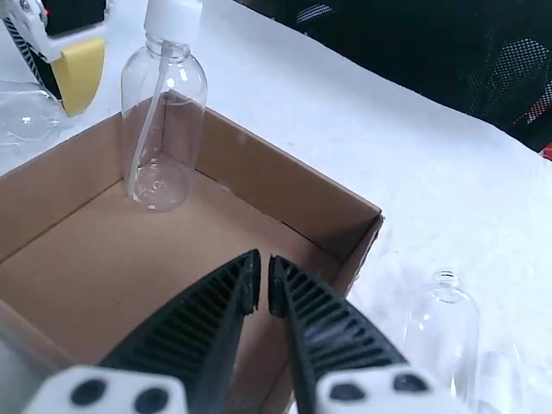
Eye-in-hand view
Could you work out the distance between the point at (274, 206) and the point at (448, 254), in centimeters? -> 13.8 cm.
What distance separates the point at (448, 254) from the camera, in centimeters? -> 29.2 cm.
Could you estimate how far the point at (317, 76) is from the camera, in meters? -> 0.418 m.
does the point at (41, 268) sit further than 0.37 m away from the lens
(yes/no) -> No.
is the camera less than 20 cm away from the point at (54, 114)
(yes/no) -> No.
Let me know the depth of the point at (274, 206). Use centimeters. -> 26.0 cm.
